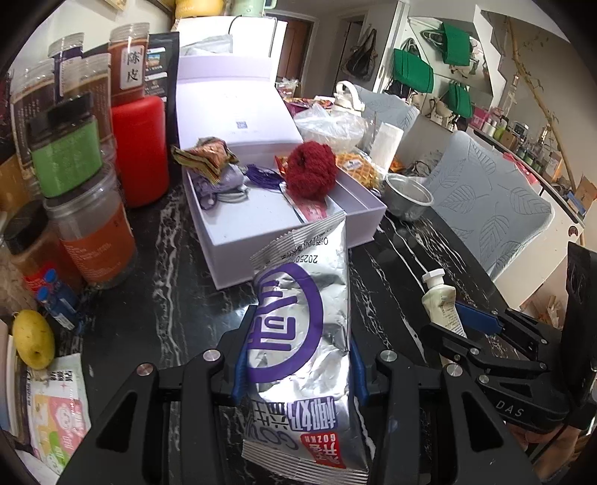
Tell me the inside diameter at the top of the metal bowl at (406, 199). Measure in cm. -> approximately 9 centimetres
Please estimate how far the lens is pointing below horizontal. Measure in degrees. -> approximately 43°
